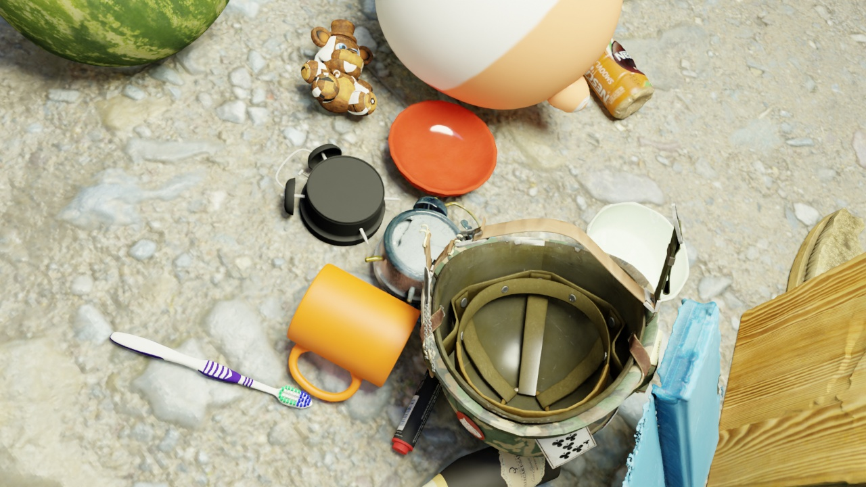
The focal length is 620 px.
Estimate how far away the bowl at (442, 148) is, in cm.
69.1
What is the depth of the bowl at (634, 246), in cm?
66.8
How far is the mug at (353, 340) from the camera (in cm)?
56.3
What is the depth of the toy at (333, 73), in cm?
69.5
